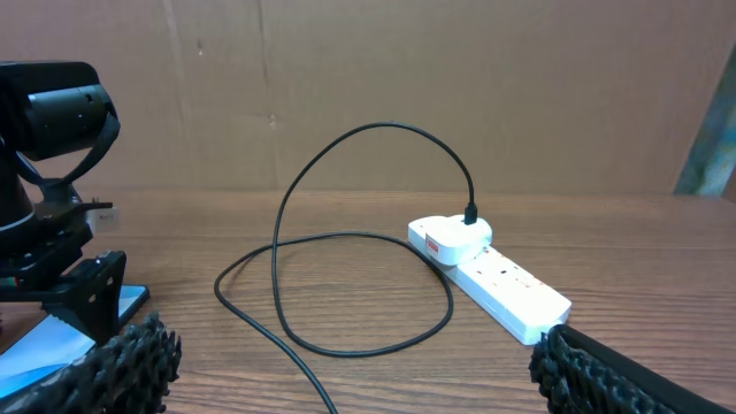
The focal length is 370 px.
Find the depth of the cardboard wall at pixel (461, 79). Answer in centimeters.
55.6
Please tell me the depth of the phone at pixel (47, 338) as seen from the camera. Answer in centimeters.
32.8
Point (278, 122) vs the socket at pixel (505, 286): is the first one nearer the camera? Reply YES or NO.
NO
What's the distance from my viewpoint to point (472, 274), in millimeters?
379
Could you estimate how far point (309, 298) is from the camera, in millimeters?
386
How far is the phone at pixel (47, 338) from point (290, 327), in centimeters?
21.3
